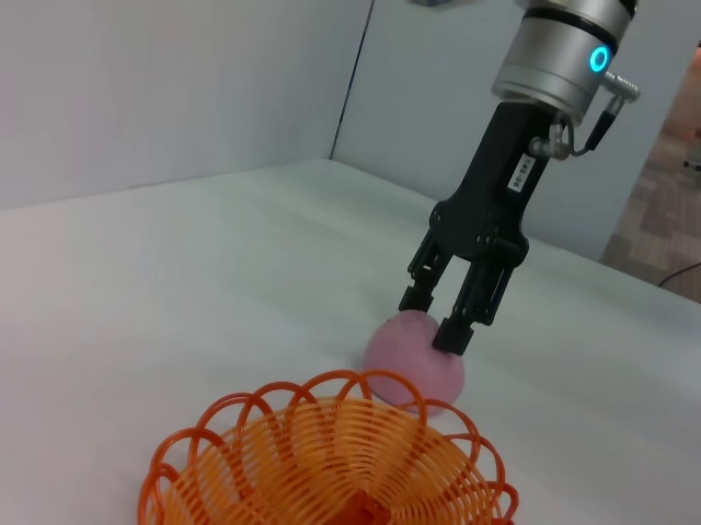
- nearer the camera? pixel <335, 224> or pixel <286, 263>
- Pixel <286, 263>
